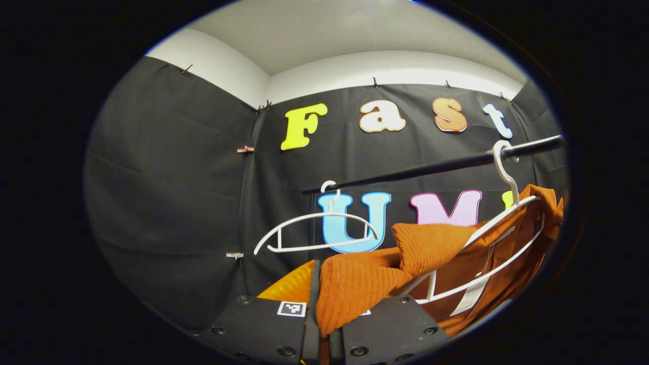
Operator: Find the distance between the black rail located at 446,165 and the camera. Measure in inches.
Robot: That's 7in.
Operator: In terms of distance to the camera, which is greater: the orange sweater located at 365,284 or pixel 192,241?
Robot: That would be pixel 192,241.
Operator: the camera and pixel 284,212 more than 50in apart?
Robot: No
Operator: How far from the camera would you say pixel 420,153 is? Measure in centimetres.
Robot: 63cm, roughly.
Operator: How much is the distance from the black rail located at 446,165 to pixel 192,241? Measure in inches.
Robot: Approximately 38in.
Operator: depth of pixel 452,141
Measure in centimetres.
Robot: 57cm, roughly.
